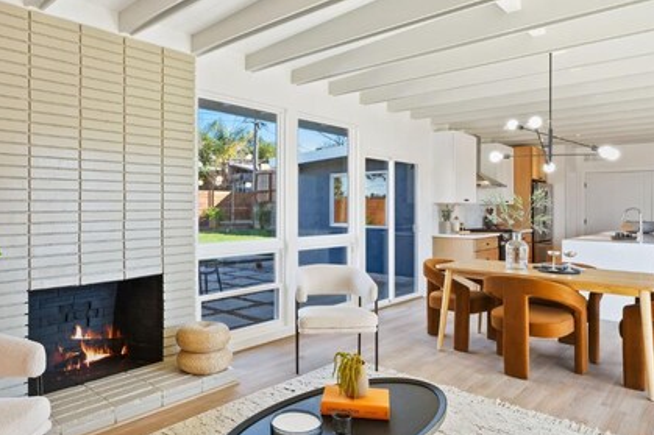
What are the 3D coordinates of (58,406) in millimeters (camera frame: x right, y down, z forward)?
(-1648, 1156, 2801)

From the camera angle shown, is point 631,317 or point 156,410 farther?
point 631,317

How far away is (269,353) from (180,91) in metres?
2.37

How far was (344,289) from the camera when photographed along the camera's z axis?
4.16 m

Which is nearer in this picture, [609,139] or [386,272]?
[386,272]

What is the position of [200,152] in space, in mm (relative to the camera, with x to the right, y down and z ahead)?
(-1091, -563, 3972)

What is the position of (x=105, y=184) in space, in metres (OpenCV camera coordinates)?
(-1.54, -0.23, 3.16)

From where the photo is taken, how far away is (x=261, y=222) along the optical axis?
178 inches

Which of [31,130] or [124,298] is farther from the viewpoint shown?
[124,298]

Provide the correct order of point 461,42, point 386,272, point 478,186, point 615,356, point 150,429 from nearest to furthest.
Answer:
point 150,429 < point 461,42 < point 615,356 < point 386,272 < point 478,186

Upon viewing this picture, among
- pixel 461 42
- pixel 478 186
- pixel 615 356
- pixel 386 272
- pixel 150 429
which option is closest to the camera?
pixel 150 429

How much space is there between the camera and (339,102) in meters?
5.33

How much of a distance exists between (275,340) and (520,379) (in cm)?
213

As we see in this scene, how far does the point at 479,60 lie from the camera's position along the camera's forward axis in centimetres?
397

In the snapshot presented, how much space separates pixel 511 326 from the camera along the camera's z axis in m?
3.80

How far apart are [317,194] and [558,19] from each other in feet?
9.34

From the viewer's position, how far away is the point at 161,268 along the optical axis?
3537mm

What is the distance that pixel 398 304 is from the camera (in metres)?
6.38

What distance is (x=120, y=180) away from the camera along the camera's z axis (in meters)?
3.25

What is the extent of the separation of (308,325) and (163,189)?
59.7 inches

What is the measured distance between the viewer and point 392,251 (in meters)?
6.31

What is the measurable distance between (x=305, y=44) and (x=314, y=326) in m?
2.17

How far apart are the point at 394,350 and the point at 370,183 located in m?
2.31
